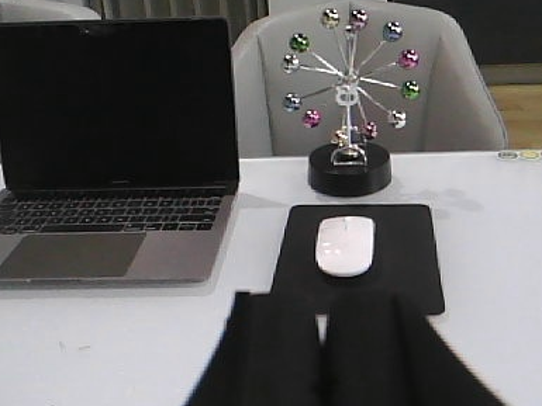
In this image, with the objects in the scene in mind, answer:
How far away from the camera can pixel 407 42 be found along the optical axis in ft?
3.47

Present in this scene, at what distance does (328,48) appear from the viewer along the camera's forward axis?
1110 millimetres

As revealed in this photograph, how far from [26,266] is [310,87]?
1.767 feet

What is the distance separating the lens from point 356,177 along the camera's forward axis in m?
0.82

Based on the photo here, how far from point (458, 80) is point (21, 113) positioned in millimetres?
597

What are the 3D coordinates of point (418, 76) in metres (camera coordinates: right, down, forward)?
(0.228, -0.195, 1.050)

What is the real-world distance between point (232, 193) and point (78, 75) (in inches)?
9.26

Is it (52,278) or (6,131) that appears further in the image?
(6,131)

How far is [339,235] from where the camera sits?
2.322ft

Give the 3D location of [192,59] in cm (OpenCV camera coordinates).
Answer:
(-9.4, -17.1, 82.3)

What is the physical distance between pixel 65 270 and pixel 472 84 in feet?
2.00

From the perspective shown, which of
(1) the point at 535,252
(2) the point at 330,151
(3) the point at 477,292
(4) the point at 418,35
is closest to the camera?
(3) the point at 477,292

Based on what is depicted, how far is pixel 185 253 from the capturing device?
0.73 m

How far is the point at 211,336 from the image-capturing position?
0.63m

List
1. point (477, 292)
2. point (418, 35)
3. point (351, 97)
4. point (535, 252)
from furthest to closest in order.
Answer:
point (418, 35), point (351, 97), point (535, 252), point (477, 292)

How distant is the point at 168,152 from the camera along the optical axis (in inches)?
34.21

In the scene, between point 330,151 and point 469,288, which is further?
point 330,151

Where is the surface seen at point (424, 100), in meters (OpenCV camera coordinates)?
(0.237, -0.158, 1.050)

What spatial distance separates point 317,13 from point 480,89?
0.30 meters

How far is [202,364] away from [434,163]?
0.45 meters

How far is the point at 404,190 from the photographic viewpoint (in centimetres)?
84.2

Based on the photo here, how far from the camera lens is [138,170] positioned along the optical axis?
881 mm
